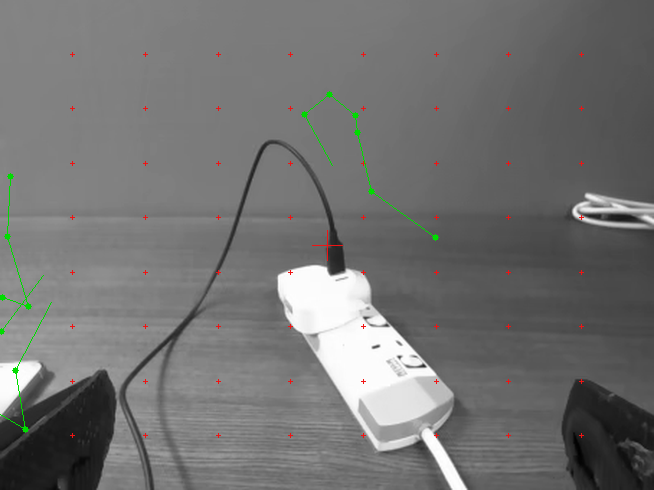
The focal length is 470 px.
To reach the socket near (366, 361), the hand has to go right.
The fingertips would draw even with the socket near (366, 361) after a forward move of 0.203 meters.
